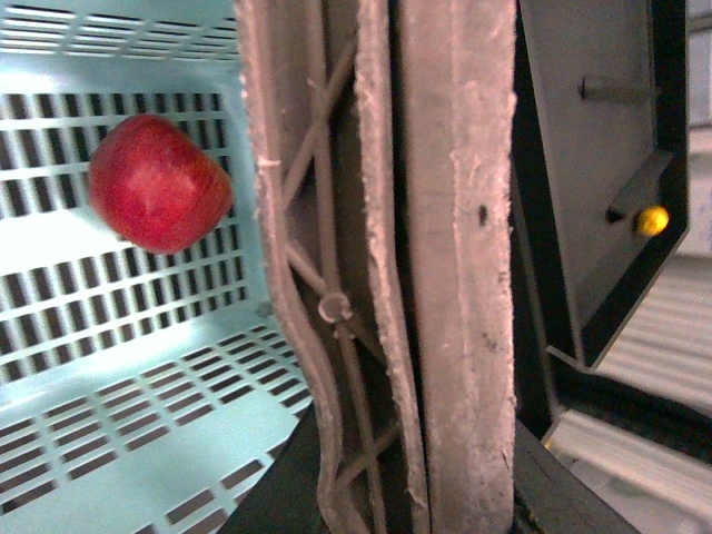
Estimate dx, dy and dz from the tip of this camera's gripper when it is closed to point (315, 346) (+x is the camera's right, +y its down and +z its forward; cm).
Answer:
(-1.6, -0.9, -2.8)

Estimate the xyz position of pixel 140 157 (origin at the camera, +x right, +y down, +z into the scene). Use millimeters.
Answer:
(-118, -63, 242)

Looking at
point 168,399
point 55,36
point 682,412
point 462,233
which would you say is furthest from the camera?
point 682,412

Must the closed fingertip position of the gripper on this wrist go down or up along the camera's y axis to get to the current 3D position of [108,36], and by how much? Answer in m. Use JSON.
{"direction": "up", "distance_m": 0.148}

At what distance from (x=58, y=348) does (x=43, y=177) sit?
0.363ft

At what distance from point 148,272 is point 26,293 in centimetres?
7.4

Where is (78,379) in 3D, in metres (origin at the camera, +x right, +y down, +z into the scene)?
(-0.187, 0.073, 0.297)

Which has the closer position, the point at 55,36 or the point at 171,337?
the point at 55,36

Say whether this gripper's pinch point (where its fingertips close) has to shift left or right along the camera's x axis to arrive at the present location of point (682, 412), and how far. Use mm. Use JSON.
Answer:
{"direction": "right", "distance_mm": 561}

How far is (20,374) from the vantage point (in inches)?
10.89

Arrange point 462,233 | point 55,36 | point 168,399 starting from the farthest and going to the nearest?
point 168,399, point 55,36, point 462,233

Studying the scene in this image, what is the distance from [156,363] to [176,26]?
22.6 cm

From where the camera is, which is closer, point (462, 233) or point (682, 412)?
point (462, 233)

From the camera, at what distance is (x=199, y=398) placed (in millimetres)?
292

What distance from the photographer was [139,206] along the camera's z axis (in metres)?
0.245

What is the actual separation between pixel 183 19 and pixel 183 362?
0.226 meters

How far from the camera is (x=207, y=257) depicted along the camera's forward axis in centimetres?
34.5

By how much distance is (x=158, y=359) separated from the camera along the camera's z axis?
330 mm

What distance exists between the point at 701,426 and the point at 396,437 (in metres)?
0.916

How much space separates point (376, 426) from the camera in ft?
0.246

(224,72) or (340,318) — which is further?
(224,72)

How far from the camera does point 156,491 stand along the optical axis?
23.0 centimetres

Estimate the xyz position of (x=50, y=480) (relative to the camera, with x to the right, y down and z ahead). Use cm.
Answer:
(-16.2, 11.0, 23.3)

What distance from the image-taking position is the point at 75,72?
10.29 inches

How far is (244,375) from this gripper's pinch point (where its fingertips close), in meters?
0.235

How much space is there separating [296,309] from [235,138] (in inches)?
11.19

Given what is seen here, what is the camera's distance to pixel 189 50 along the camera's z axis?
0.894 feet
